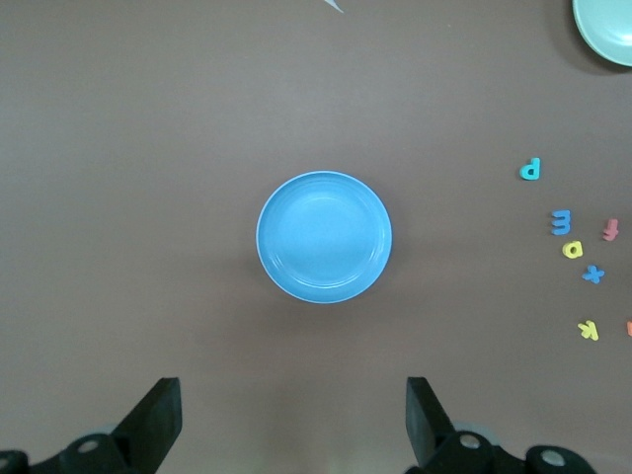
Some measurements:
depth at the blue plate at pixel column 324, row 238:
58.0 cm
the spot at column 243, row 70 / the blue plate at pixel column 324, row 238 distance:
26.8 cm
3D dist the spot at column 535, row 40 to the spot at column 61, row 309:
82.2 cm
the spot at column 454, row 346 depth estimate:
61.8 cm
